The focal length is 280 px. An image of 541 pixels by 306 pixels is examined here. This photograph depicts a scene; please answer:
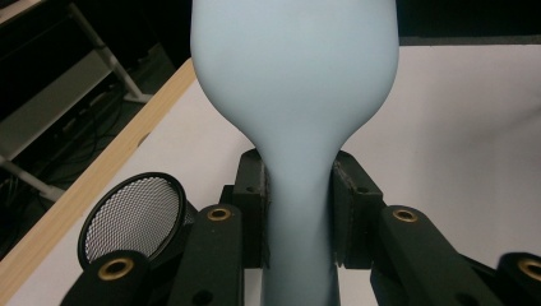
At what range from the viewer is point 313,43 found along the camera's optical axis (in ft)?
0.24

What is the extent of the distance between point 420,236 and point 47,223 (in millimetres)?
504

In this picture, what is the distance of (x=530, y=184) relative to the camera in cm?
25.5

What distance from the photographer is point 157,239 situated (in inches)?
10.70

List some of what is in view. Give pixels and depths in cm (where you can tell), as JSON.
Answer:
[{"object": "round black mesh cup", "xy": [130, 217]}, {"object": "handle", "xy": [300, 255], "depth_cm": 8.6}]

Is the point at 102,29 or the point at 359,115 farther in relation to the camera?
the point at 102,29

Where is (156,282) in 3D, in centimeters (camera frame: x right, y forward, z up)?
(-2.6, 6.2, -2.9)

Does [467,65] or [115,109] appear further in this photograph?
[115,109]

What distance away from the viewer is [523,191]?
0.827 feet

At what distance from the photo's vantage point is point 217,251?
0.188 feet

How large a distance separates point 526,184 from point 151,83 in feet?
7.02

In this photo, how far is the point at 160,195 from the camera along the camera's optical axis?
253 mm

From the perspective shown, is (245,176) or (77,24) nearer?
(245,176)

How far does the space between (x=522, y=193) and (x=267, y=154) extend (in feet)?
0.94

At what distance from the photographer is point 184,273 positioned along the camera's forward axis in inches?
2.03

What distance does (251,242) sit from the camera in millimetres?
78

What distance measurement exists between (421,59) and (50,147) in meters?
2.08

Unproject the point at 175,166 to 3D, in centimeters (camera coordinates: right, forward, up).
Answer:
(-13.2, 38.3, -1.8)
